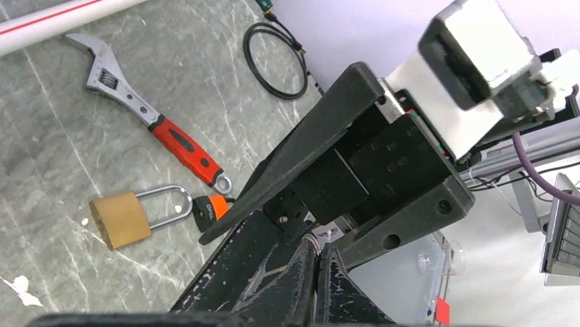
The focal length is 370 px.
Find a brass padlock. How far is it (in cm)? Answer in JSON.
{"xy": [125, 226], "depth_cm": 40.0}
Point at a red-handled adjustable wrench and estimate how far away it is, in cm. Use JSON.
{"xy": [107, 83], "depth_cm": 42.8}
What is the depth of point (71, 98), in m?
0.407
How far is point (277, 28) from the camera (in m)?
0.719
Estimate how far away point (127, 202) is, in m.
0.409
